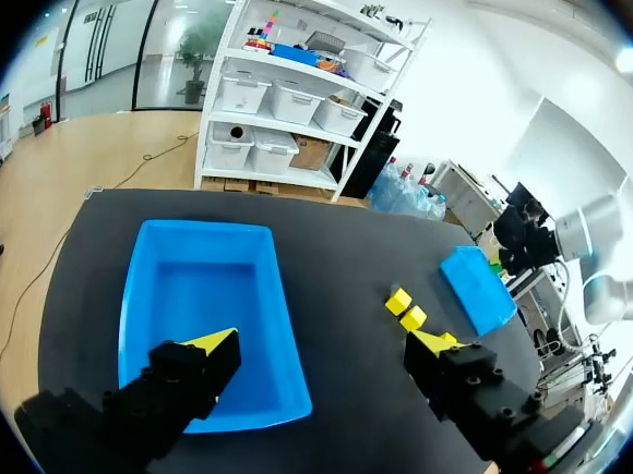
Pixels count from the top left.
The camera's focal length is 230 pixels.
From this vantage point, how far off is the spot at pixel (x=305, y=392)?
17.2 cm

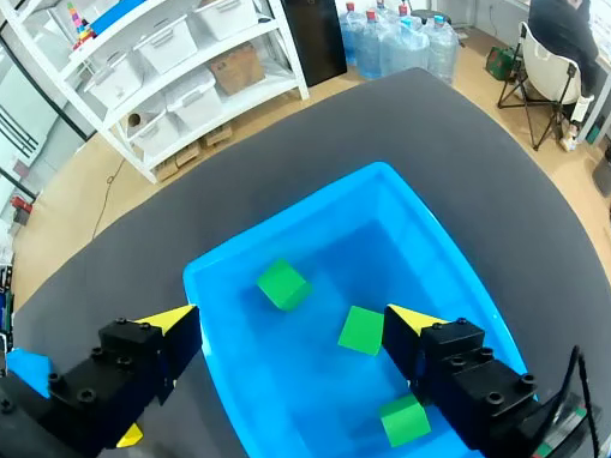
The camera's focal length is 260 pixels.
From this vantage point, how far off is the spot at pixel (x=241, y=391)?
14.2 cm

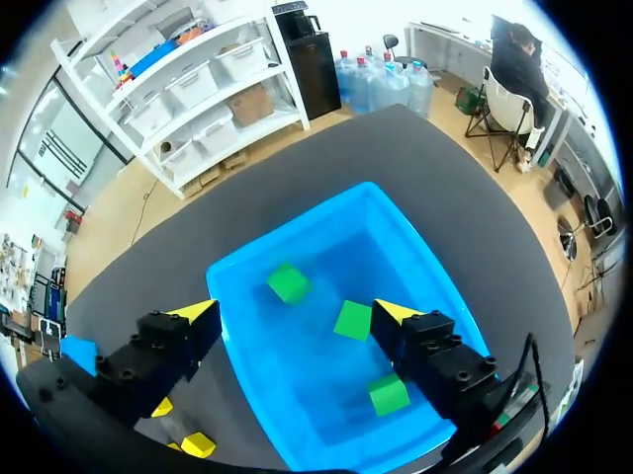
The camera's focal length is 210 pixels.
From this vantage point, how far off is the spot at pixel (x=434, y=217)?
21.4 cm

